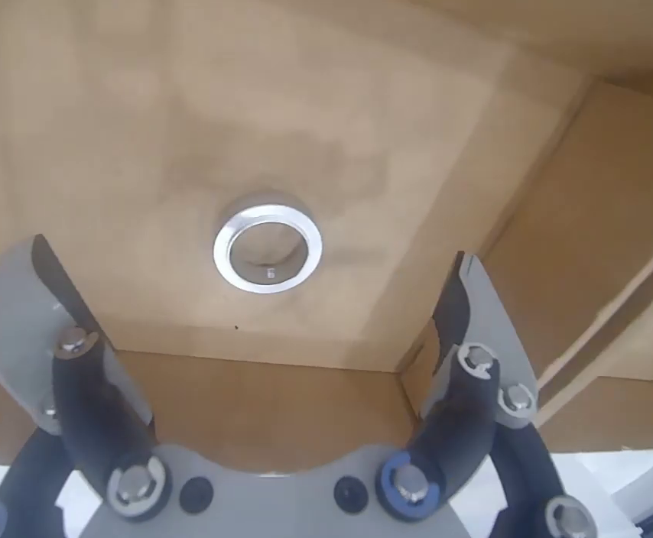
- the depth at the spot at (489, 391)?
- ~87mm
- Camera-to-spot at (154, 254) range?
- ~167mm
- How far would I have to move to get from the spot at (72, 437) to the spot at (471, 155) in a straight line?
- ~179mm
